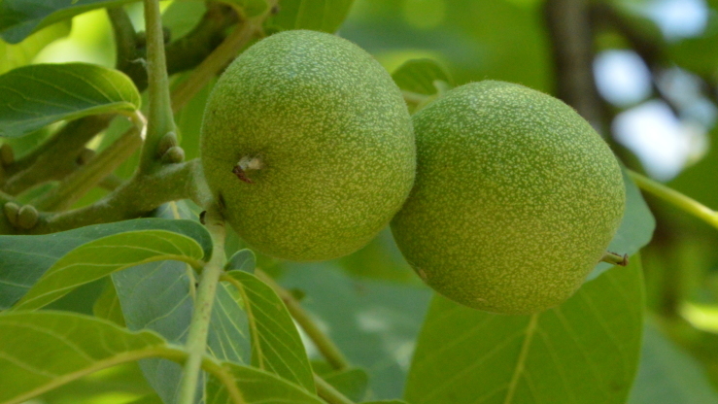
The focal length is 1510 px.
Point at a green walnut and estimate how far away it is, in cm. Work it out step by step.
Location: (508, 198)
Edge pixels: (500, 83), (514, 312)
Span in the image = sqrt((514 - 500)^2 + (312 - 83)^2) = 229 px
Physical span ≈ 4.5 cm
Depth = focal length * physical span / span in the image = 1510 * 4.5 / 229 = 29.7 cm
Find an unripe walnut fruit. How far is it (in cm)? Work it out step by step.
Location: (306, 146)
Edge pixels: (289, 32), (324, 257)
Span in the image = sqrt((324 - 289)^2 + (257 - 32)^2) = 228 px
Physical span ≈ 4.3 cm
Depth = focal length * physical span / span in the image = 1510 * 4.3 / 228 = 28.5 cm
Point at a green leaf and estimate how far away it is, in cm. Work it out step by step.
Location: (109, 261)
Edge pixels: (15, 305), (196, 241)
Span in the image = sqrt((196 - 15)^2 + (305 - 241)^2) = 192 px
Physical span ≈ 3.3 cm
Depth = focal length * physical span / span in the image = 1510 * 3.3 / 192 = 26.0 cm
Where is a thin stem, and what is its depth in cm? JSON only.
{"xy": [153, 48], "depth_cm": 29.1}
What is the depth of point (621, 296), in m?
0.36
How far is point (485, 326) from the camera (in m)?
0.36
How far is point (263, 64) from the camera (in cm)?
28.6
